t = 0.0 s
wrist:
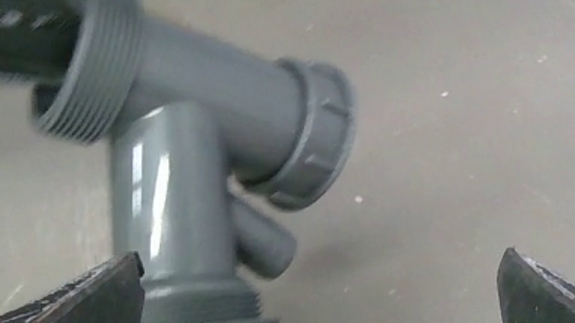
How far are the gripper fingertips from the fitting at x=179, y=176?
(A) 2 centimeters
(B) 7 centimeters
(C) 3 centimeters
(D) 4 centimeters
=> B
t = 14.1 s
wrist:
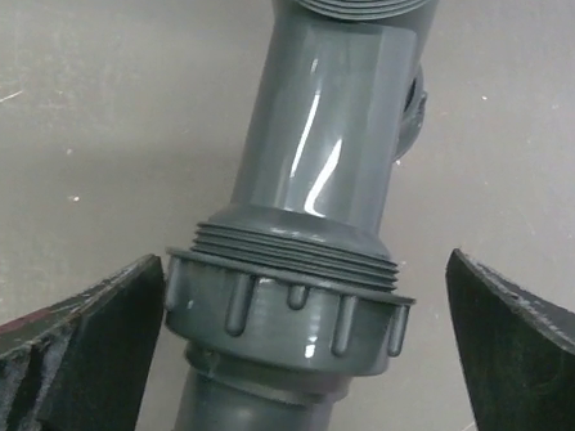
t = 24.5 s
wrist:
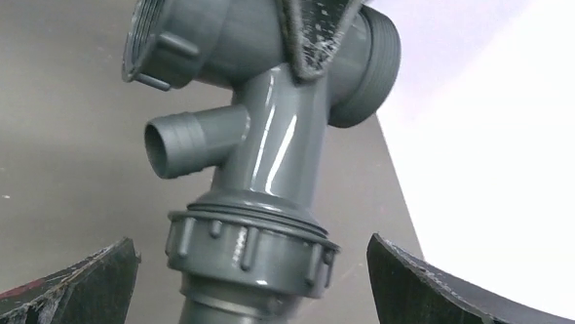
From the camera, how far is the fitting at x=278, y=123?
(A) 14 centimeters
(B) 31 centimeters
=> A
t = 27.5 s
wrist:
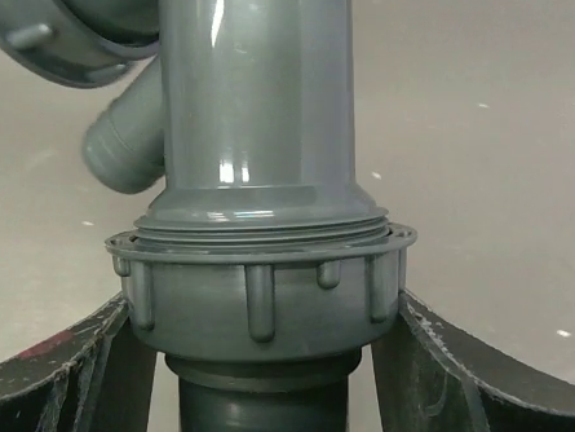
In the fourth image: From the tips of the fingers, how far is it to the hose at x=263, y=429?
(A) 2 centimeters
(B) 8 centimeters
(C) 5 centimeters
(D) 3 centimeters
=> C
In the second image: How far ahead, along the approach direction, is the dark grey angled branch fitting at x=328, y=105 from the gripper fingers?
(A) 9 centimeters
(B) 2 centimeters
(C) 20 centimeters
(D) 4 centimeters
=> B
